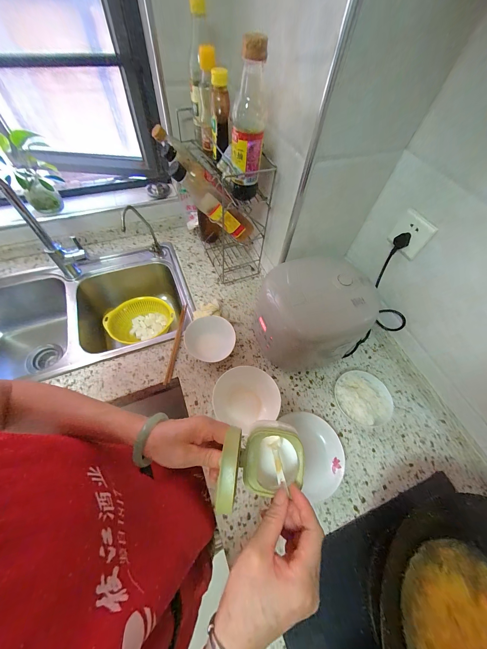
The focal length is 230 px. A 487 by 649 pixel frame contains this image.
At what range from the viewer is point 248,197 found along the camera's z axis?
0.556 metres

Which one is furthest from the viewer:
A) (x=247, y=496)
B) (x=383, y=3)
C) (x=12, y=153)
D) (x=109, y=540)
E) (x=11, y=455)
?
(x=12, y=153)

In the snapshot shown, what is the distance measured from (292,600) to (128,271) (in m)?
0.857

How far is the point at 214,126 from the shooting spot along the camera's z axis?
0.537 m

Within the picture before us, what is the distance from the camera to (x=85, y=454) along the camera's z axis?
0.278 meters

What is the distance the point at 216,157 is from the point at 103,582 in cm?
74.3

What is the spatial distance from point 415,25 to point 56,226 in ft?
3.098

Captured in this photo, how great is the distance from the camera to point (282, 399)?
596 millimetres

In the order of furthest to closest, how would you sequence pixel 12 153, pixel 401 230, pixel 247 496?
pixel 12 153
pixel 401 230
pixel 247 496

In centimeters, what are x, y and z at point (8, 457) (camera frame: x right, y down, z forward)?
(-19.7, 11.1, 19.7)

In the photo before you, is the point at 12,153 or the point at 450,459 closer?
the point at 450,459

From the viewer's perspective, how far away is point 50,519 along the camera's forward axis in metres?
0.195

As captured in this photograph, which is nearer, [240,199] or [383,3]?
[383,3]

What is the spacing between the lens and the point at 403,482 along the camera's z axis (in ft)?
1.705

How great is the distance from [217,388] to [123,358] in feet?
0.876

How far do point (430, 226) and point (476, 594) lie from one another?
0.645 metres

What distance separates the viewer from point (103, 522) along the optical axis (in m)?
0.239

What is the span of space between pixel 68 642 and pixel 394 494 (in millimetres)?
582

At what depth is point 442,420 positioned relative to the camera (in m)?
0.585

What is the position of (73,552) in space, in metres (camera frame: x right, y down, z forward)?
(-0.144, 0.194, 0.199)

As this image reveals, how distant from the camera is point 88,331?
2.657 feet

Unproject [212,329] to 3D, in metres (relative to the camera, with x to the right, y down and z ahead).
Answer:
(-0.081, 0.014, 0.617)

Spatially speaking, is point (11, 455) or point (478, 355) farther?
point (478, 355)
